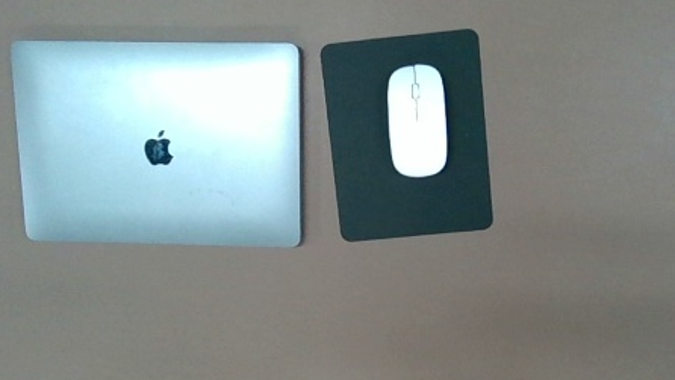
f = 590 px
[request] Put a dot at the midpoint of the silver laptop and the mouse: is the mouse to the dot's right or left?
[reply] right
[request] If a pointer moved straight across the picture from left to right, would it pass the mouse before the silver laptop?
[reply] no
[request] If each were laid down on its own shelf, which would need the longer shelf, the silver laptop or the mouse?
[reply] the silver laptop
